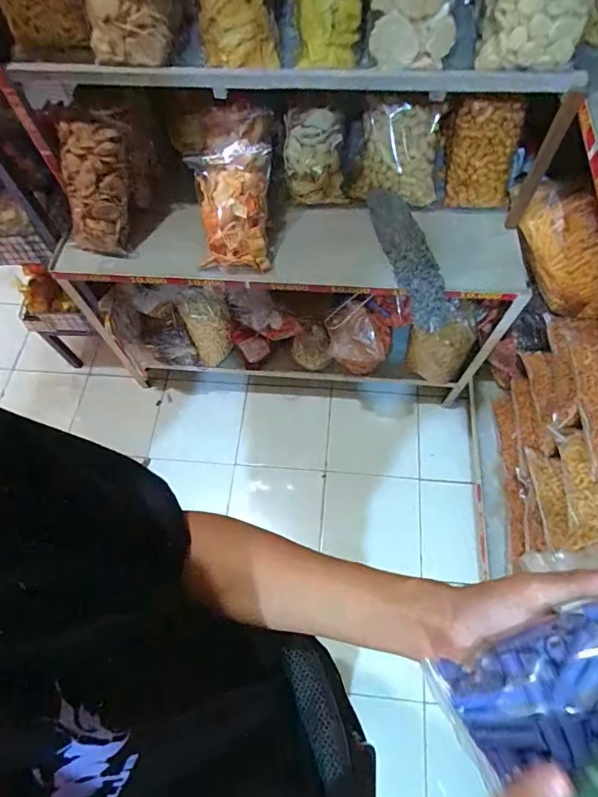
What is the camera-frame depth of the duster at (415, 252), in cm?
101.4
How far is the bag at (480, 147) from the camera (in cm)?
102.3
